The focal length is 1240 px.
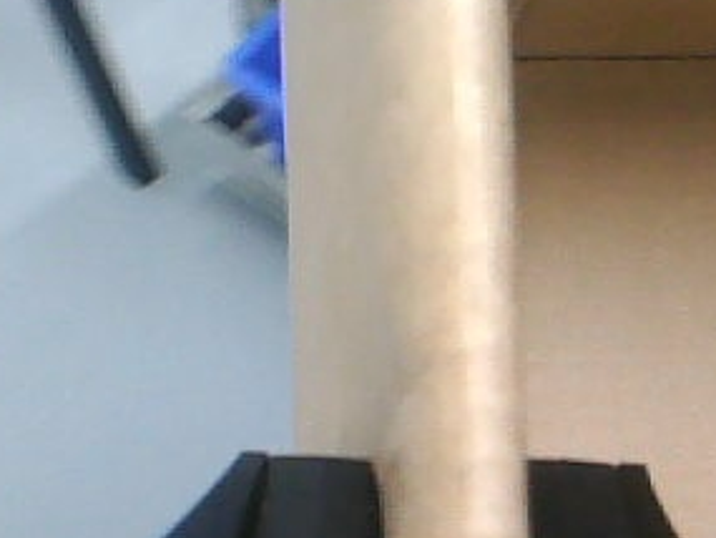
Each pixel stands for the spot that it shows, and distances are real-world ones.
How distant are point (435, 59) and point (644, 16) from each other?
0.710 ft

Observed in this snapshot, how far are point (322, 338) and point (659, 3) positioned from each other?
0.614 feet

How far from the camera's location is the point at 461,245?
0.109 m

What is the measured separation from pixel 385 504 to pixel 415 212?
0.087 ft

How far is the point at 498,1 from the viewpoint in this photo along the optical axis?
0.115 meters

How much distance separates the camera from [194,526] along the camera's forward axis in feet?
0.327

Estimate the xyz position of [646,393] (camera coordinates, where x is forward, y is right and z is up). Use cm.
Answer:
(32.2, 7.6, -3.3)

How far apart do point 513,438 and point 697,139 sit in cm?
25.6

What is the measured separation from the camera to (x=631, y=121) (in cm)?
33.7

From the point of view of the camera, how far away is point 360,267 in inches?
5.05

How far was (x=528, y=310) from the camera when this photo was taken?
34.2cm

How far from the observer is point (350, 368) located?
131 millimetres

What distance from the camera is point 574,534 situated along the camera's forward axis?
99 millimetres

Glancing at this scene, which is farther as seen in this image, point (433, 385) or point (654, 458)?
point (654, 458)

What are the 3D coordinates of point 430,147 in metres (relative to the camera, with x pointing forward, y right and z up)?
(0.113, 0.007, 0.011)

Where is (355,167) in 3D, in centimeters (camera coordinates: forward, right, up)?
(13.2, 0.0, 1.1)

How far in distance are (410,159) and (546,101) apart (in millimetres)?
235

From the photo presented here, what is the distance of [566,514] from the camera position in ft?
0.334

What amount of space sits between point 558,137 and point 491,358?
0.244m
